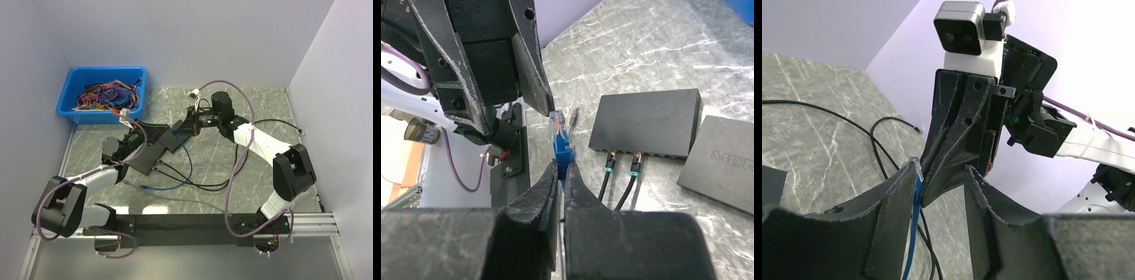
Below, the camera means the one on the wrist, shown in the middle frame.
What is the distance between the camera and the spot at pixel <437, 190>? Answer: approximately 72.0 centimetres
Which is nearer in depth, the plug @ <560, 137> or the table @ <643, 52>? Answer: the plug
Depth of the switch @ <646, 125> from the viewer? Answer: approximately 34.1 centimetres
Given the spot at pixel <736, 258> and the spot at pixel <669, 208>, return the one closer to the camera. Answer: the spot at pixel <736, 258>
Find which of the spot at pixel <744, 252> and the spot at pixel <489, 60> lies farther from the camera. Answer: the spot at pixel <744, 252>
